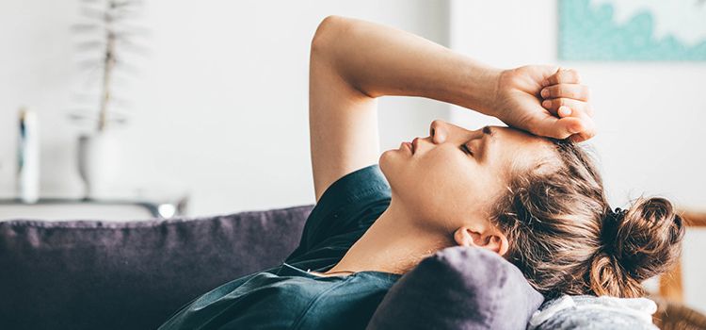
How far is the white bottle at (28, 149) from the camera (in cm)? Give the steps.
Endpoints: (28, 108), (28, 203)
Real size ≈ 36.1 cm
Size in the image = 203 - 108 = 95 px
Focal length ≈ 740 px
Distance = focal length · real size / size in the image = 740 · 36.1 / 95 = 281.2 cm
